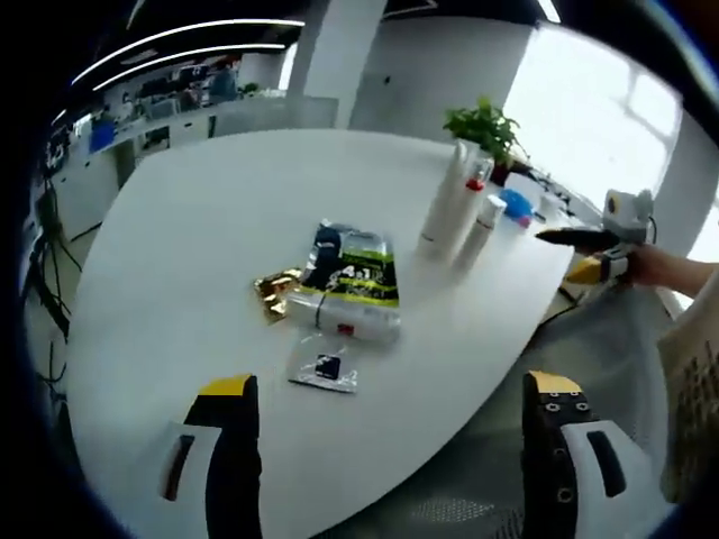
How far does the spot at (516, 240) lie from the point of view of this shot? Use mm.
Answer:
About 535 millimeters from the camera.
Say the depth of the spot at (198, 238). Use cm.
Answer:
About 27.5 centimeters.
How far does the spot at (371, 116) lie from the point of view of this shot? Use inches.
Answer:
Depth: 110.7 inches.
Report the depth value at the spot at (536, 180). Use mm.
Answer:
About 1169 millimeters from the camera.
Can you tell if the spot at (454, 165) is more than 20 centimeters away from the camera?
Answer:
yes
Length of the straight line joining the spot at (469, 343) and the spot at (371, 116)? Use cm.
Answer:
About 346.5 centimeters, straight-line.
